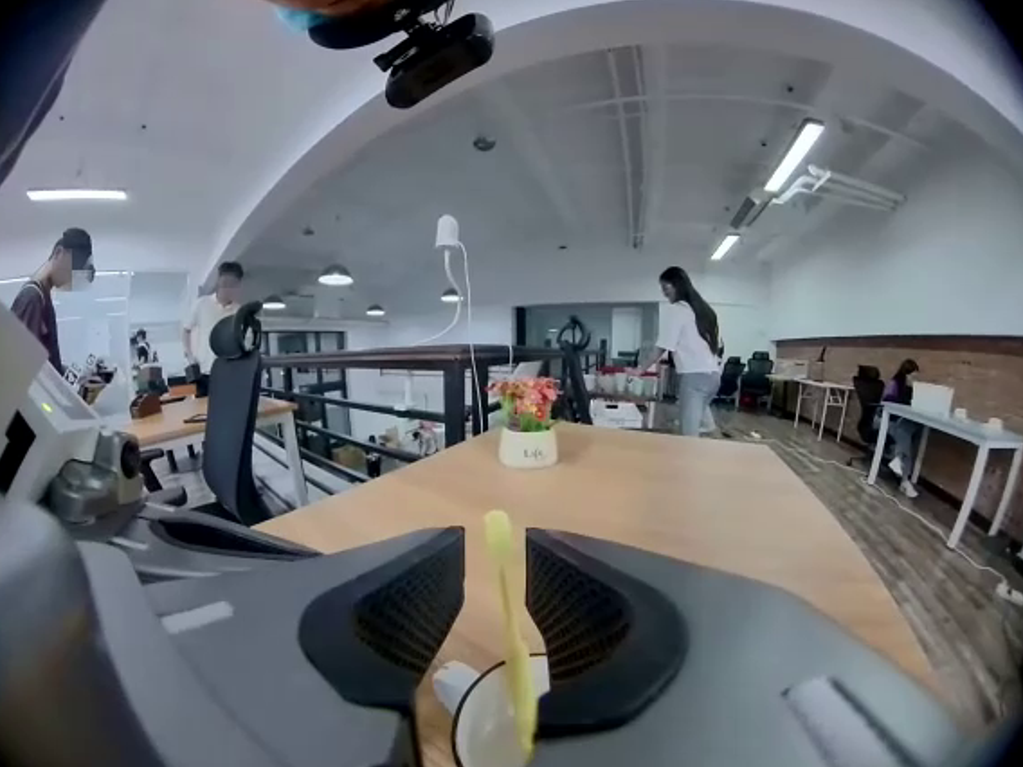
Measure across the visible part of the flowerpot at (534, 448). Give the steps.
True size ≈ 11.6 cm
Opposite edges: (499, 448), (557, 448)
Apparent size = 557 - 499 = 58 px
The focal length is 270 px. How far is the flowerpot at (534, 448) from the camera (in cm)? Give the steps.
Distance = focal length × true size / apparent size = 270 × 11.6 / 58 = 54.0 cm
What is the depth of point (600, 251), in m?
4.597
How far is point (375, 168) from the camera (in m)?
2.543
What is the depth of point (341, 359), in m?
1.065
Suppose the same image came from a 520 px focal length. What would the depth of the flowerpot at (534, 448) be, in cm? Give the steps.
Distance = focal length × true size / apparent size = 520 × 11.6 / 58 = 104.0 cm
